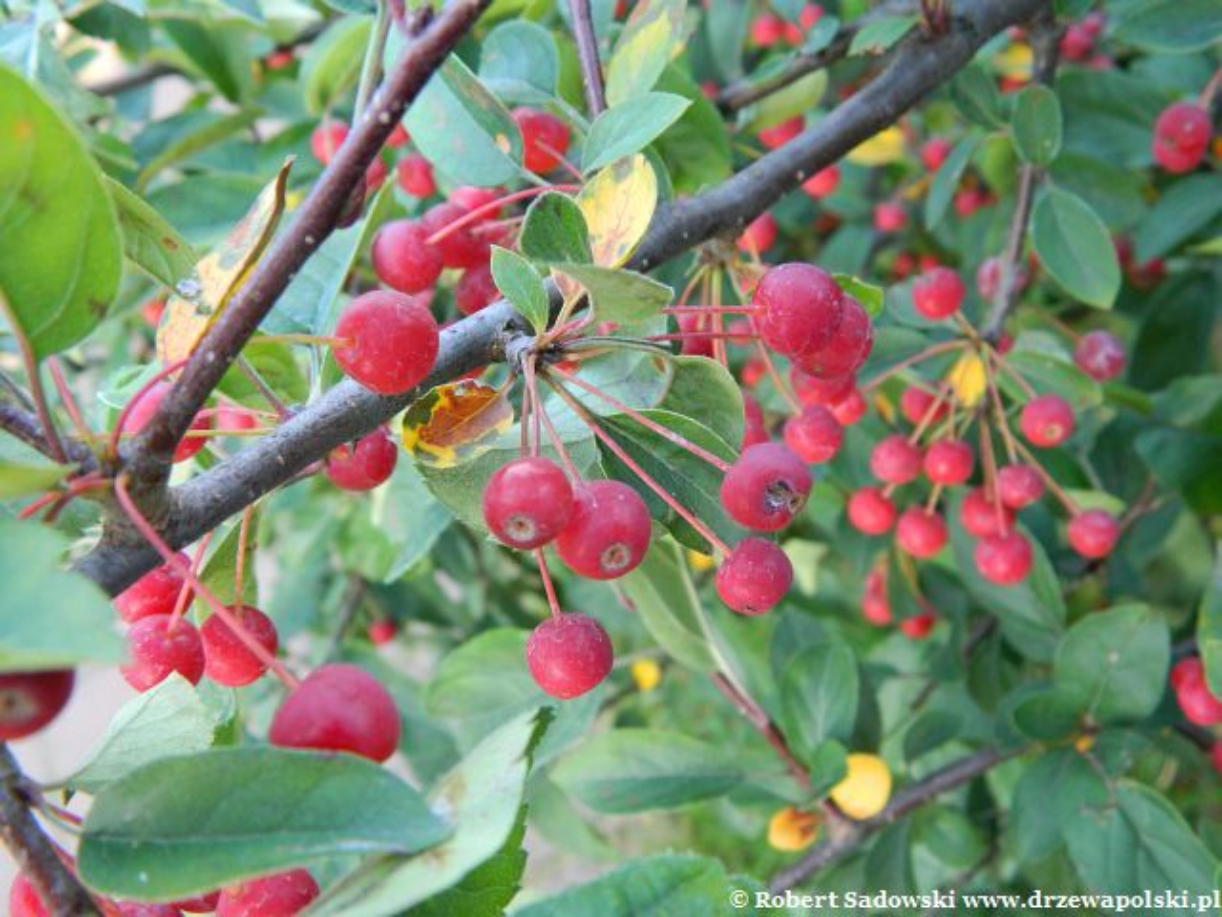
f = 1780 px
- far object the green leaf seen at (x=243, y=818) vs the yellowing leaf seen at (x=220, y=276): the yellowing leaf
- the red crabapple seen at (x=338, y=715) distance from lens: 6.6 in
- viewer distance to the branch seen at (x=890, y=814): 12.1 in
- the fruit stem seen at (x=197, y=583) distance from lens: 6.6 in
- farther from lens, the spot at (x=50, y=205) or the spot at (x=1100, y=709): the spot at (x=1100, y=709)
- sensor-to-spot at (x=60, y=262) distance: 6.7 in
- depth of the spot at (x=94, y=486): 6.7 in
